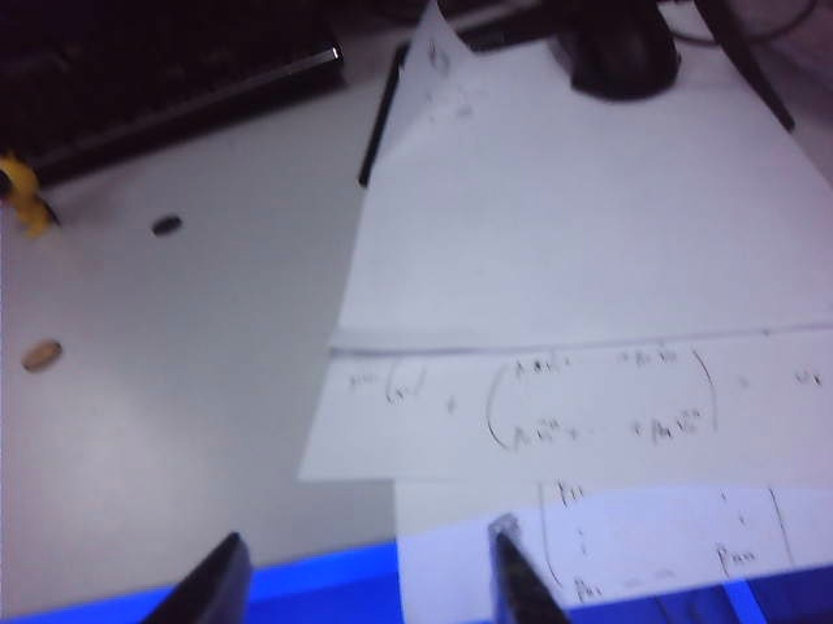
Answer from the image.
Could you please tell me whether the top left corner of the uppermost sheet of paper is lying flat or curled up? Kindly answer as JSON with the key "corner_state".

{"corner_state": "curled up"}

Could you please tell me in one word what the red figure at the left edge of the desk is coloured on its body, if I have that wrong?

Yellow

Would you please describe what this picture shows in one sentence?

A slightly blurry view of a pale desktop shows overlapping white sheets of paper with handwritten mathematics, a black computer mouse, a dark object along the top left, a small yellow figure and two small roundish objects, with the gripper's dark fingertips at the bottom edge.

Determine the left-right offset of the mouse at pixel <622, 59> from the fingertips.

Right 128 mm

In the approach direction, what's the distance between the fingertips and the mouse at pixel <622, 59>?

346 mm

